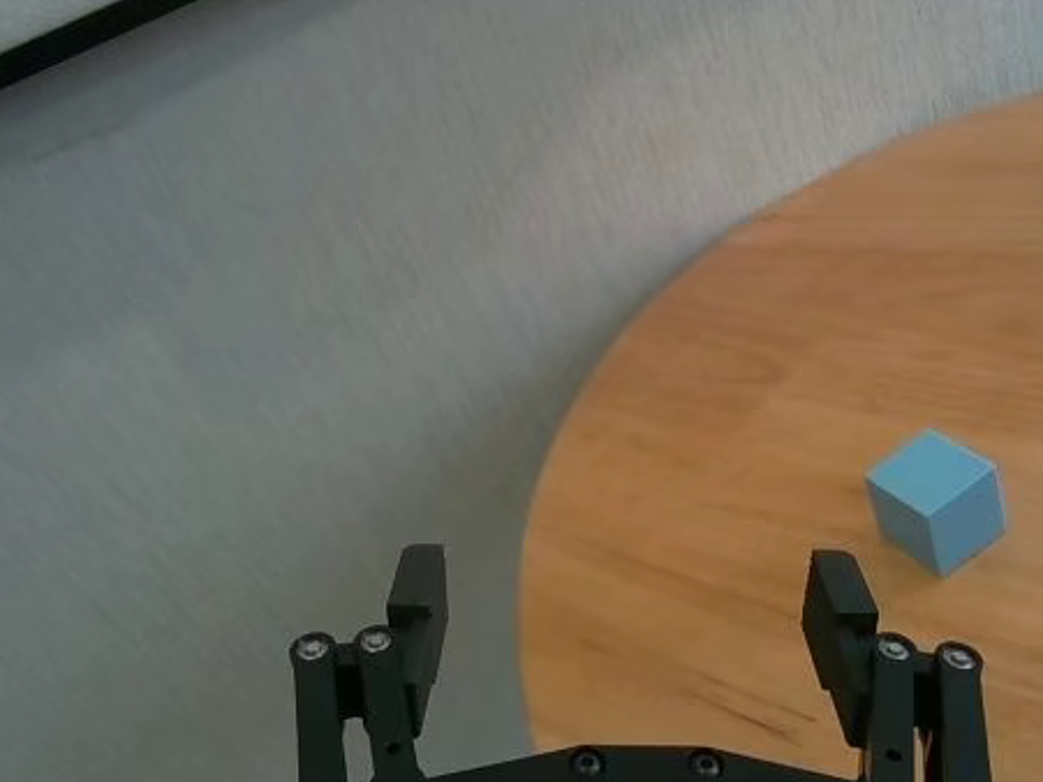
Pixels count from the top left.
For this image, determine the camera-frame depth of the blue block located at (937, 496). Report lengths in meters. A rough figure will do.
0.29 m or so.

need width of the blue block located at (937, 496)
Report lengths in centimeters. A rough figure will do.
Probably around 4 cm.

